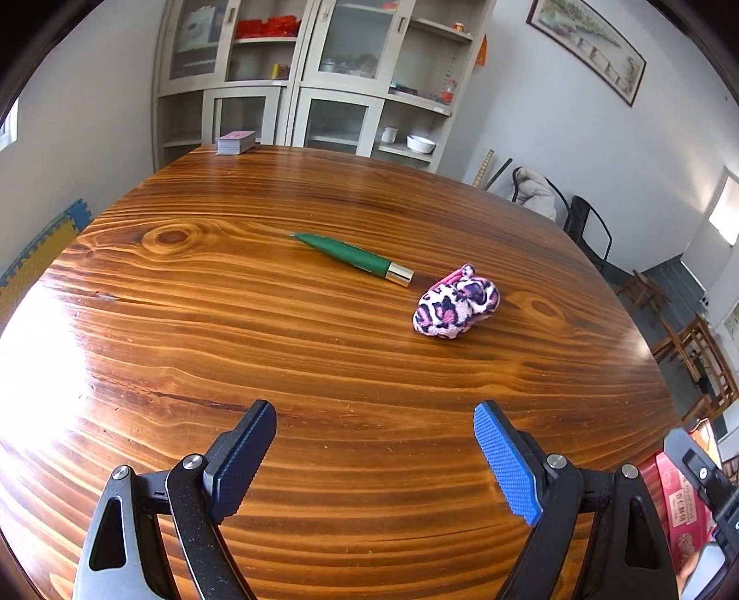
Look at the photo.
Q: Find the glossy round wooden table and give the pixel.
A: 230,323
Q: The spot at pixel 324,97: less than 1800 mm from camera? Write 1 for yes and 0 for no.
A: 1
Q: In this picture, how far from the camera is the shiny gold cap in mm?
A: Looks like 265 mm.
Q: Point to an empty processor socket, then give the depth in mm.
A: There isn't an empty processor socket in this view.
Q: Which lies at a shorter distance from the camera: the spot at pixel 408,112 or the spot at pixel 293,386?
A: The spot at pixel 293,386, by the look of it.
